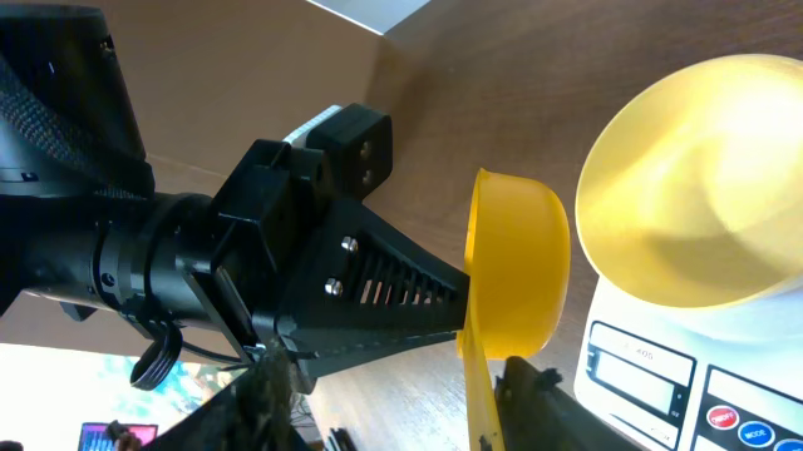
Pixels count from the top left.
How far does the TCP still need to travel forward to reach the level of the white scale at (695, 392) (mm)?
92 mm.
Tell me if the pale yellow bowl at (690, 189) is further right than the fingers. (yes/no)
Yes.
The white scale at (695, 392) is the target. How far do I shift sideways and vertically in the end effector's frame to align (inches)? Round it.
6 in to the right and 4 in down.
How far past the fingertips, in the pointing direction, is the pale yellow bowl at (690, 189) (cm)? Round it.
14 cm.
